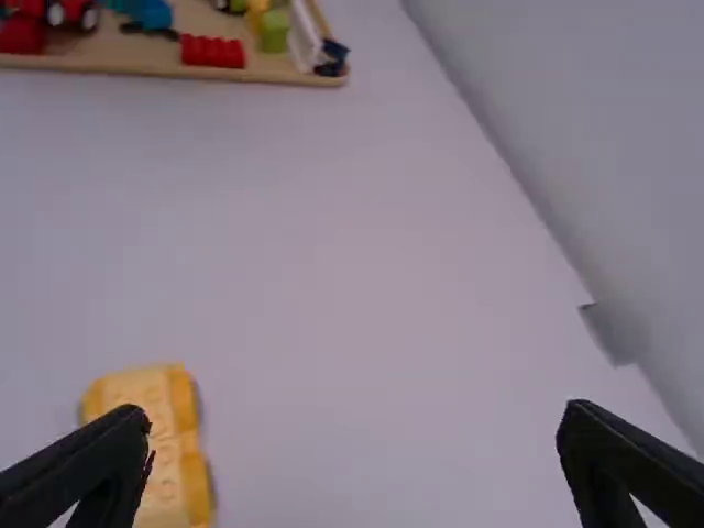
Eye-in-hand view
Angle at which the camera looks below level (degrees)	51
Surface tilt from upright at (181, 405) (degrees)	55
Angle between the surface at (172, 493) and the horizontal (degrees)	8
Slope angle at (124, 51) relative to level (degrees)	1
